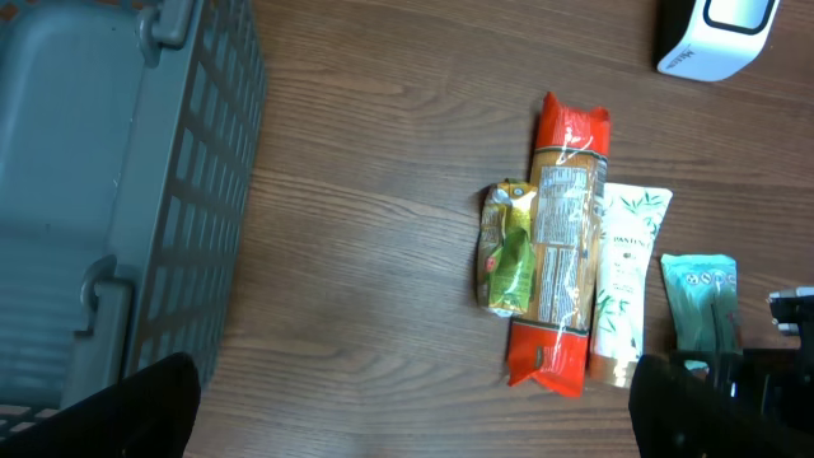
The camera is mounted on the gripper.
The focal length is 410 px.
> For someone behind the camera facing the same way, is the teal pouch on their left-hand side?
no
> Would it be a mistake to describe the packet at 504,243 as being to the left of the teal pouch in this photo?
no
